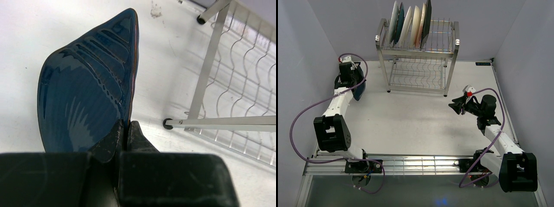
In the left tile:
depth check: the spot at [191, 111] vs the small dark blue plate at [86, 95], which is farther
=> the spot at [191, 111]
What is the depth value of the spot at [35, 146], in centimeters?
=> ~28.1 cm
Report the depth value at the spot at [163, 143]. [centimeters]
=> ~34.5 cm
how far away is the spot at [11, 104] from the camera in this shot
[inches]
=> ~10.9 in
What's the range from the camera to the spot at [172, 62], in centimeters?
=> ~36.6 cm
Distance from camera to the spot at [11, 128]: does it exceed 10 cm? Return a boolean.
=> true
